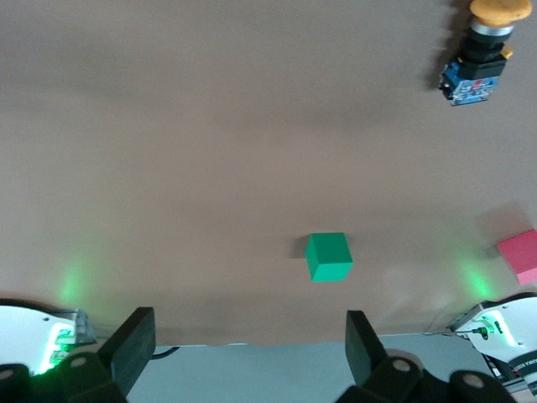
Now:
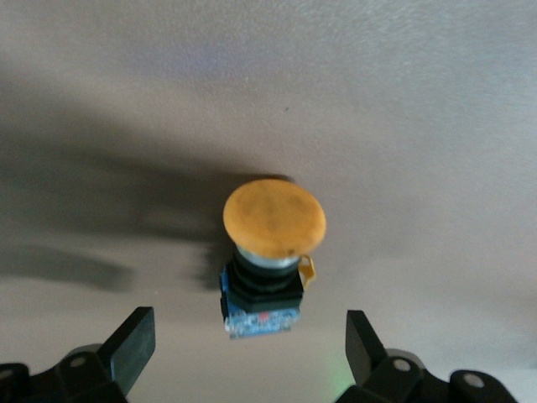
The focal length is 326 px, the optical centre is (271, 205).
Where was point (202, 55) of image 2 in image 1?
out of view
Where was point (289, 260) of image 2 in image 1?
[509, 28]
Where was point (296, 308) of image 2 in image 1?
[498, 77]
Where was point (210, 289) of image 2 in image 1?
[430, 88]
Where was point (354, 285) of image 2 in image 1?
[520, 83]
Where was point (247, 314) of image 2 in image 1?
[469, 82]
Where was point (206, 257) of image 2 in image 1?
[436, 60]
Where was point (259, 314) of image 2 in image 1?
[476, 82]
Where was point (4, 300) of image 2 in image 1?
[331, 95]
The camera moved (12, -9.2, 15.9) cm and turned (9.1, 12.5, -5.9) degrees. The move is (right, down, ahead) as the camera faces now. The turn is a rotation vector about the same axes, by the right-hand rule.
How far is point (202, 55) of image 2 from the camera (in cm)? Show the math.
Same point in image 1: out of view, so can't triangulate
Depth by eye ~ 9.8 cm
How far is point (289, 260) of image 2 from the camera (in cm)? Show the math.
Same point in image 1: (509, 28)
Lens distortion: small
Corrected for the turn = (509, 28) rotated by (-9.1, -12.5, 5.9) degrees = (415, 124)
Shift in y = 124 - 260 = -136 px
Pixels from centre = 124 - 205 = -81 px
Depth = (focal length * move down - pixels from centre * move ahead) / shift = (326 * (-9.2) - (-81) * 15.9) / (-136) = (-2999.2 - (-1287.9)) / (-136) = -1711.3 / (-136) = 12.6 cm
